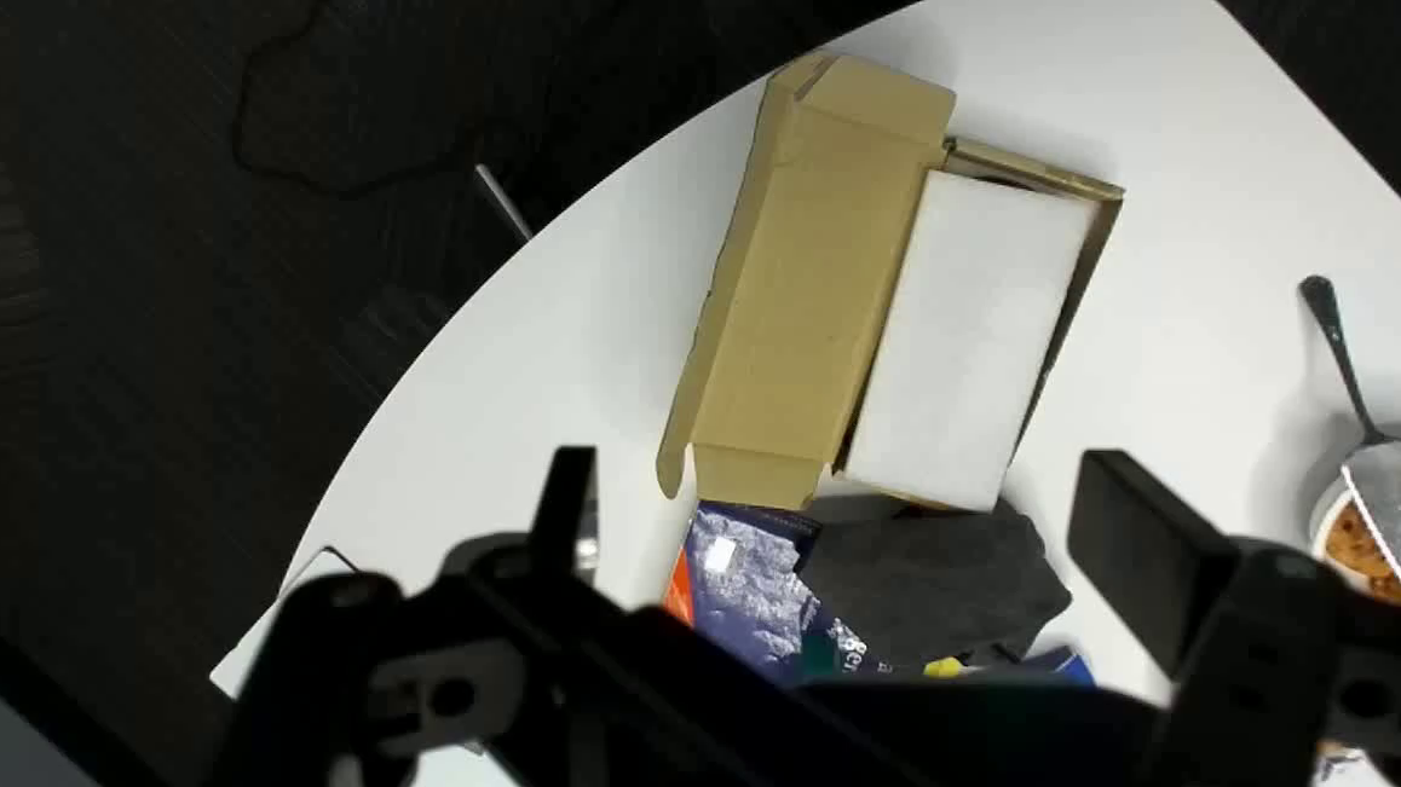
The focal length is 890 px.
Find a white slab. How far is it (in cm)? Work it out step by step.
Location: (978, 333)
Edges: (922, 500), (1015, 189)
Span in pixels = √((1015 − 922)² + (500 − 189)²) = 325 px
Physical span ≈ 23.1 cm
Distance from the camera = focal length × physical span / span in pixels = 890 × 23.1 / 325 = 63.3 cm
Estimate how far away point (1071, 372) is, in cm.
67.6
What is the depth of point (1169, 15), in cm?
60.6
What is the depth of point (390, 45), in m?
1.440
